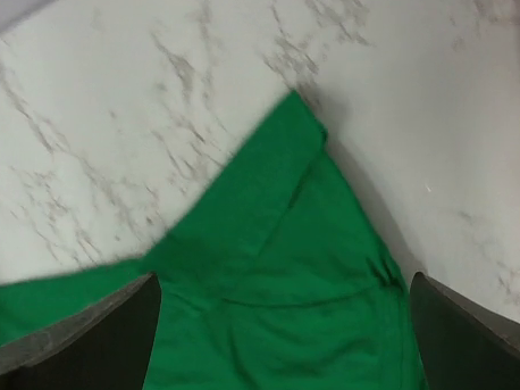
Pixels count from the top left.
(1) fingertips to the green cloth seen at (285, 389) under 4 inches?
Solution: nope
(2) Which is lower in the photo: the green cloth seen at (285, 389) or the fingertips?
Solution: the green cloth seen at (285, 389)
